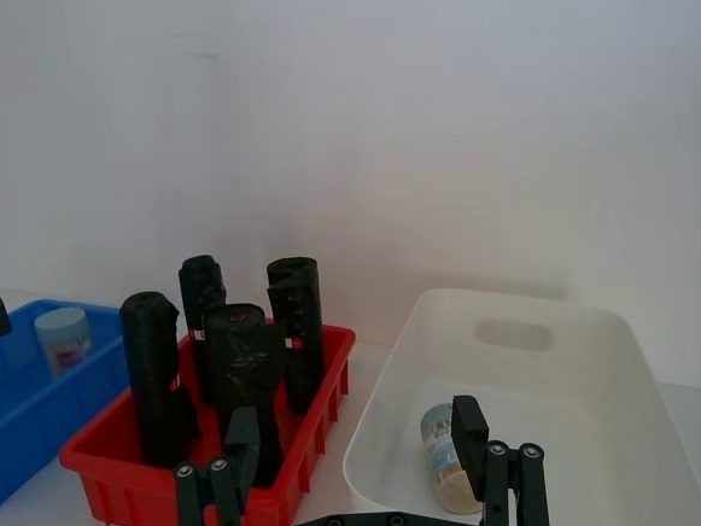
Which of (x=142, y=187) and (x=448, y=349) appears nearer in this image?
(x=448, y=349)

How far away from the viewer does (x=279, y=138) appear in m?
0.557

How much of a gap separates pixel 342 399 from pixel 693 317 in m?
0.383

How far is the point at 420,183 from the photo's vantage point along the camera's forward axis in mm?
532

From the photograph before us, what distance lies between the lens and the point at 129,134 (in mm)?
607

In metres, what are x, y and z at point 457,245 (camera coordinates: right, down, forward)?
(0.123, -0.020, 0.546)

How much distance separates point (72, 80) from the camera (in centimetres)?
59.9

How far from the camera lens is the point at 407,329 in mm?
430

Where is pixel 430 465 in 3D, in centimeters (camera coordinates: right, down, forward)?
(6.6, 16.8, 39.3)

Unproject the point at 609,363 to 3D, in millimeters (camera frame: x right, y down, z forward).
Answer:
(242, 94, 443)

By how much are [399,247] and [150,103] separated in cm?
35.6

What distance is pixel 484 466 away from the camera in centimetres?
13.9

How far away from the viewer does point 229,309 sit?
1.185 ft

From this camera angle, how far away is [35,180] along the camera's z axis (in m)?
0.673

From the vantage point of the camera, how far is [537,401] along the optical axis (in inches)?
19.46

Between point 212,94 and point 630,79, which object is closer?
point 630,79

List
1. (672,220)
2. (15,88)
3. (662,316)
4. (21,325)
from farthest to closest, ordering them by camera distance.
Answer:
(15,88) > (21,325) > (662,316) > (672,220)

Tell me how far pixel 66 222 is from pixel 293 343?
1.486ft

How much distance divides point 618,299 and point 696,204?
0.120 m

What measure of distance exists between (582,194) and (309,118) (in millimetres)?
303

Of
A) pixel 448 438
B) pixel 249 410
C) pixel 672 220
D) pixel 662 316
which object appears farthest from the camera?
pixel 662 316

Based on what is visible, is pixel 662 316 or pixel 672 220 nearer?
pixel 672 220

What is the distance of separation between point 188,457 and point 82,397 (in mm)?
127
